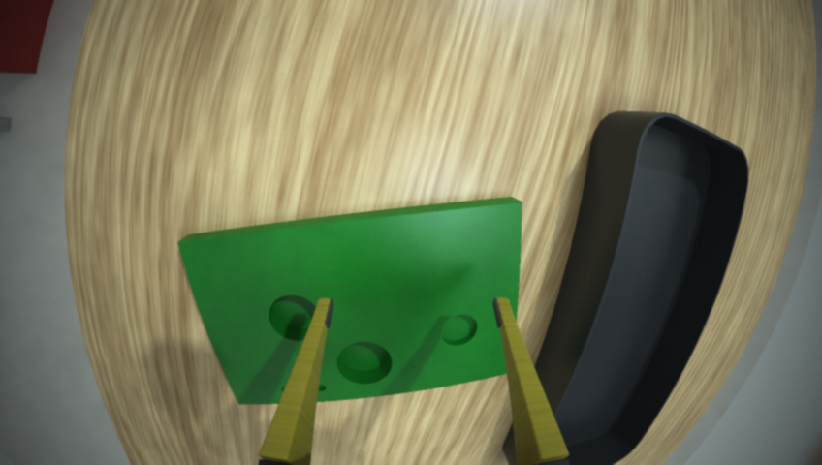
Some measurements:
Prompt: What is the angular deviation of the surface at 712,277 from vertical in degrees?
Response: ~0 deg

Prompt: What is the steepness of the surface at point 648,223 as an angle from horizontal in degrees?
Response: ~0 deg

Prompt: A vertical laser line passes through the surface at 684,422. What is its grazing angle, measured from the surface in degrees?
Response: ~90 deg

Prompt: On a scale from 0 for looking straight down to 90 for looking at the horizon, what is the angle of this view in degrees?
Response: ~19 deg

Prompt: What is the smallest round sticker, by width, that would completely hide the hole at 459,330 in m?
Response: ~0.02 meters

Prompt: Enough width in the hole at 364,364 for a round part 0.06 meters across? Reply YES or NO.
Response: NO

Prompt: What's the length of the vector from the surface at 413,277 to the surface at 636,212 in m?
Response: ~0.16 meters

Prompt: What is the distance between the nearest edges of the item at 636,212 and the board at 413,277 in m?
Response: ~0.03 meters

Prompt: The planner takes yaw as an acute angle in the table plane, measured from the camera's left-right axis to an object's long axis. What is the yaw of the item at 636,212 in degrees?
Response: ~84 deg

